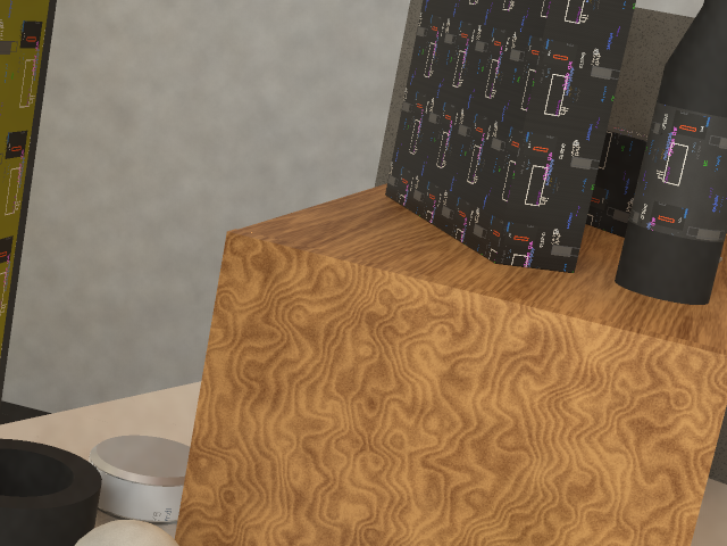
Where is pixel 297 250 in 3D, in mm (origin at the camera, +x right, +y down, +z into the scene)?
(-37, -12, 739)

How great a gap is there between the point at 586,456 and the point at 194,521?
0.24 metres

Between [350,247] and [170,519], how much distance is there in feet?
0.83

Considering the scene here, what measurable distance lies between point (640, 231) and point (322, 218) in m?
0.20

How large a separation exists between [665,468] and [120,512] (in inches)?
15.07

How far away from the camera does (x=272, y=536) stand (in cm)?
76.9

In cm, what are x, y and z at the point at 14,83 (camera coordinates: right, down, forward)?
(-16.3, -8.8, 61.5)

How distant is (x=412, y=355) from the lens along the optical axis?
729mm

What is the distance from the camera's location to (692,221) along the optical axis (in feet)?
2.59

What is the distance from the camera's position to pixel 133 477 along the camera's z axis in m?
0.89

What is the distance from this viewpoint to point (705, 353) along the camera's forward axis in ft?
2.24

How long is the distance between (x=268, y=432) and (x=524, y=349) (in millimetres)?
159

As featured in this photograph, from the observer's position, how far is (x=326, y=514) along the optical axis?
0.76 metres

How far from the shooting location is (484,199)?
2.738 ft

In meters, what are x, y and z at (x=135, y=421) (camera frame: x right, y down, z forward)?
(-0.188, 0.123, 1.089)

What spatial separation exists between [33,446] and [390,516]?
26.4 cm

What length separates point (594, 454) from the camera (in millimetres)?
707

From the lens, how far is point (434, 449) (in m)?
0.73
